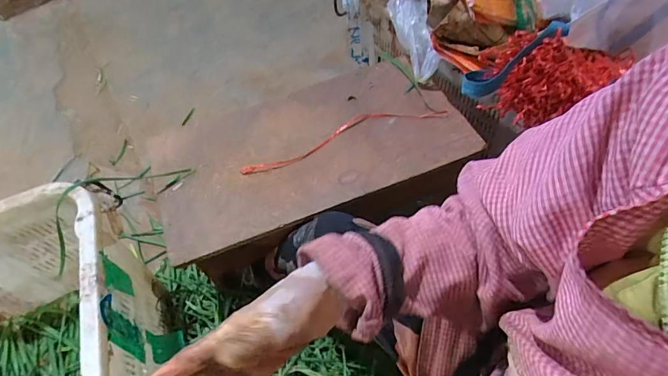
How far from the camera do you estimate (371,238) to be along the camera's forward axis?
1.152 feet

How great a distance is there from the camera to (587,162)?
0.815 feet

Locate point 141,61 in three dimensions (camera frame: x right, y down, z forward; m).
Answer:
(-0.611, -0.402, 1.258)

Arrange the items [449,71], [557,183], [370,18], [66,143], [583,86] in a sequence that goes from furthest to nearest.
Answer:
[66,143] > [370,18] > [449,71] > [583,86] > [557,183]

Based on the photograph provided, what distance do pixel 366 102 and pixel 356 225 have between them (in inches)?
14.33

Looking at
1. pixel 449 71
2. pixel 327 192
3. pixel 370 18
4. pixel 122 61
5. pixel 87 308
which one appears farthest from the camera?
pixel 122 61

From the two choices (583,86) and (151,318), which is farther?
(151,318)

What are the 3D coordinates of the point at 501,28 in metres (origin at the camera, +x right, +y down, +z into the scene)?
(0.281, -0.268, 0.665)

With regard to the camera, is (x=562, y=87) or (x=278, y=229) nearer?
(x=562, y=87)

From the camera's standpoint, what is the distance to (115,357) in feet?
1.768

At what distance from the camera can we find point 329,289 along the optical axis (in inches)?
12.01

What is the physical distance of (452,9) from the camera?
2.133ft

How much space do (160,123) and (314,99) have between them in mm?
603

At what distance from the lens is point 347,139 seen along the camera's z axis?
73.7cm

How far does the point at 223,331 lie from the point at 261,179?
17.27 inches

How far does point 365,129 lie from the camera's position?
752 millimetres

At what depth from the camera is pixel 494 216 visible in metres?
0.329

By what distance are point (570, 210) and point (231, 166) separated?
1.883 feet

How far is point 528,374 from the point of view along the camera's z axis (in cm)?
25.2

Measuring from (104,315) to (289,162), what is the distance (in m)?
0.366

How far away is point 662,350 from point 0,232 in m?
0.800

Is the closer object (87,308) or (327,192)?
(87,308)

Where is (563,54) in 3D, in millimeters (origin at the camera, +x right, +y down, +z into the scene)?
(347, -202, 598)
